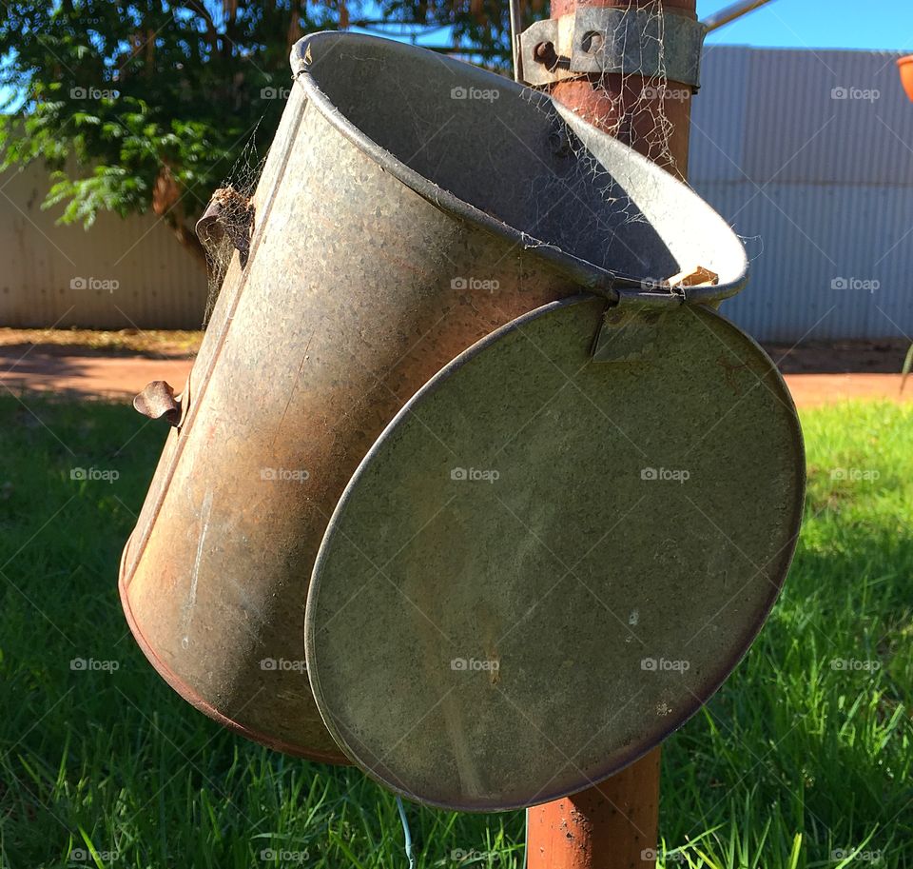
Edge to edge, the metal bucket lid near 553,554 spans 28.6 cm.
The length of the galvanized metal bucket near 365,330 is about 34.9 cm.
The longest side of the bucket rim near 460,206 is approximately 23.0 cm.
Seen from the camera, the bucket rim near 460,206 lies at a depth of 72.2 cm.
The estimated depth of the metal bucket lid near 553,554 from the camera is 77.7 cm.
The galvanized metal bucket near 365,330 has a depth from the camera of 75.6 cm.
